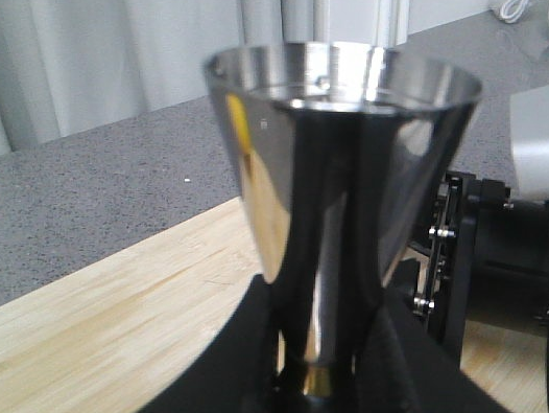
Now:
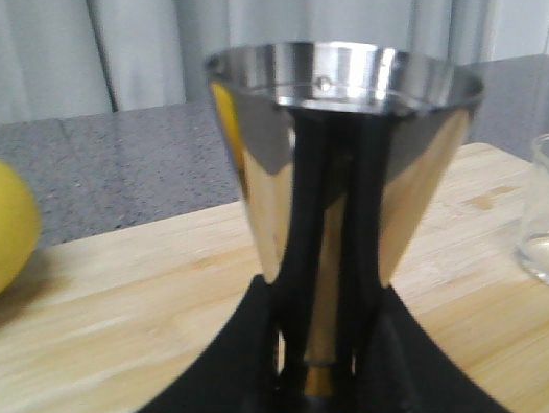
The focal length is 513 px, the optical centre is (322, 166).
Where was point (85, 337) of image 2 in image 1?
out of view
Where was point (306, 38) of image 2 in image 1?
[132, 65]
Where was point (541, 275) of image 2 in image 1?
hidden
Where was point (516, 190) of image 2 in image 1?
hidden
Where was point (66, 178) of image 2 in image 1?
out of view
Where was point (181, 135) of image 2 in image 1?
out of view
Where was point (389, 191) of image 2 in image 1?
moved
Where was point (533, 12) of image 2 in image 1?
[359, 9]
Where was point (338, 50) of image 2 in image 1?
moved
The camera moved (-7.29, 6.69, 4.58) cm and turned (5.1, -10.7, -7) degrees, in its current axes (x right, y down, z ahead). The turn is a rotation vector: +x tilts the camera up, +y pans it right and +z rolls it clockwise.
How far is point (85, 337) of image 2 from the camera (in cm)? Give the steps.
Match in image 1: out of view, so can't triangulate
Depth by eye ≈ 19.9 cm
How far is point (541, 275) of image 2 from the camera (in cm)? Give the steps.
Match in image 1: hidden, so can't triangulate
Depth by eye ≈ 24.6 cm
